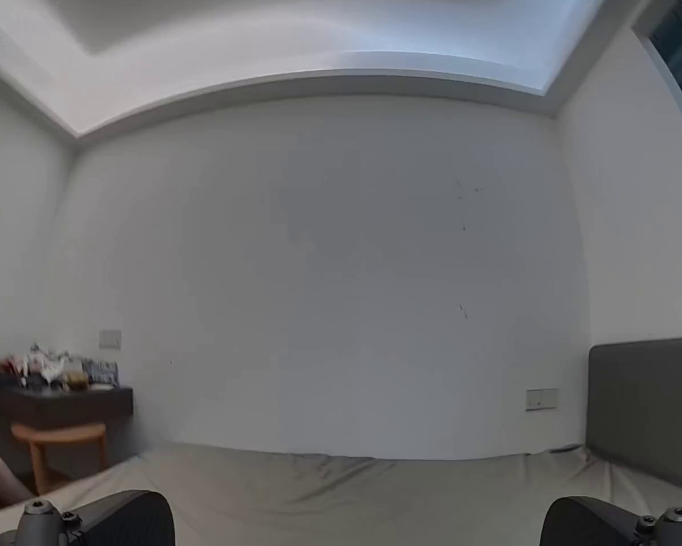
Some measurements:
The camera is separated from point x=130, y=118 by 1.7 m.
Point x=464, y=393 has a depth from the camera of 1.2 m.
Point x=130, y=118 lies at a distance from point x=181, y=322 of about 1.5 m.
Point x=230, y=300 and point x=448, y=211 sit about 1.1 m from each other.
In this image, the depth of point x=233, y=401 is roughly 1.3 m.
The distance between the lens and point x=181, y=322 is 1.5 m.
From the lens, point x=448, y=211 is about 1.5 m away.
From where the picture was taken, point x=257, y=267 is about 1.5 m away.
